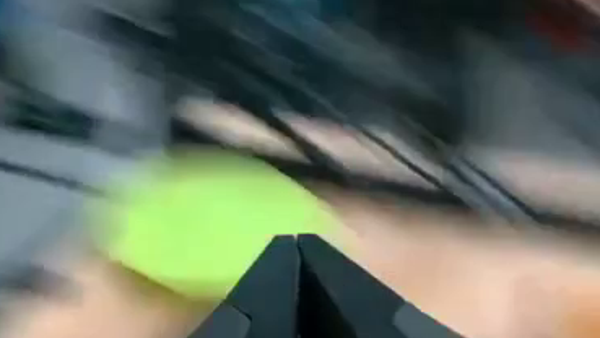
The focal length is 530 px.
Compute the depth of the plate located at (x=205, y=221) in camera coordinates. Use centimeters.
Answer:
54 cm
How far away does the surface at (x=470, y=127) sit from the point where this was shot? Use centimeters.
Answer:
64 cm
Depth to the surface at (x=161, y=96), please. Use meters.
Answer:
0.65 m
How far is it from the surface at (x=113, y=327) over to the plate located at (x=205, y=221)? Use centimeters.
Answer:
15 cm
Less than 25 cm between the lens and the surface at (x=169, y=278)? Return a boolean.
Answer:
false
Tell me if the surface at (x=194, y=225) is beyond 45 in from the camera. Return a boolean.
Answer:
false
